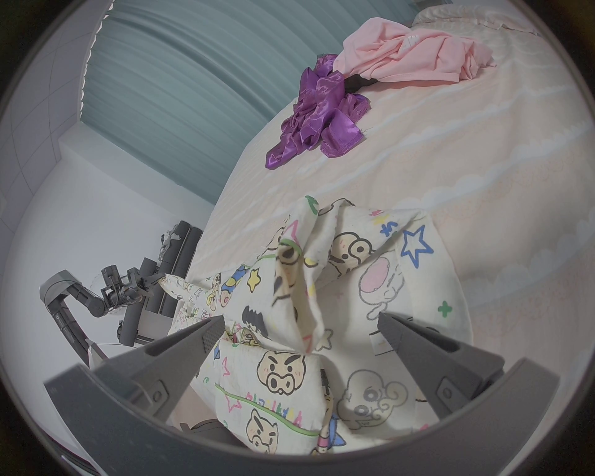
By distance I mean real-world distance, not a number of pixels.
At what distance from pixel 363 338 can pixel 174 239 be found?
2284mm

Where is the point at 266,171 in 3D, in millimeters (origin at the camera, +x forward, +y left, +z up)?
(412, 83, 181)

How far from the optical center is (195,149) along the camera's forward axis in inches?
59.27

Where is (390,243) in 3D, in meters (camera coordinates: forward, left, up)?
(0.105, -0.067, -0.004)

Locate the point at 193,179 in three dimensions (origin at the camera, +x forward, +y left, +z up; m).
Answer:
(1.874, 1.411, 0.803)

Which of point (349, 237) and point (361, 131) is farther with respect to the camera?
point (361, 131)

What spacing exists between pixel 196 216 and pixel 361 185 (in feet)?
8.089

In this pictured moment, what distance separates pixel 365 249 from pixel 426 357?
0.247 ft

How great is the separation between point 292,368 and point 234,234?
1.012 feet

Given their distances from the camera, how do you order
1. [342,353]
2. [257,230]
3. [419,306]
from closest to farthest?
[419,306], [342,353], [257,230]

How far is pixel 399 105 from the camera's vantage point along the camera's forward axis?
0.167 metres

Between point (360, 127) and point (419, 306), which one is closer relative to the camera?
point (419, 306)

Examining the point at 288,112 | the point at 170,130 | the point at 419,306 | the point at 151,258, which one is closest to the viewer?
the point at 419,306

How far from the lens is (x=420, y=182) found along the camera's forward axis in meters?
0.111

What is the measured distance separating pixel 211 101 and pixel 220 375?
1.828m

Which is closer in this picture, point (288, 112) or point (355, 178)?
point (355, 178)

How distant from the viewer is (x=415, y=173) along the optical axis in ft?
0.384

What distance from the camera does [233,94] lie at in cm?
104.7

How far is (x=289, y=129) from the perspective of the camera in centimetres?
39.4

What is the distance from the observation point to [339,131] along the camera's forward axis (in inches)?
8.22

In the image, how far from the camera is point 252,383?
0.106 metres

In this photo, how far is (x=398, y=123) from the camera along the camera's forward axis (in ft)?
0.507

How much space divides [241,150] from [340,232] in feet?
6.049
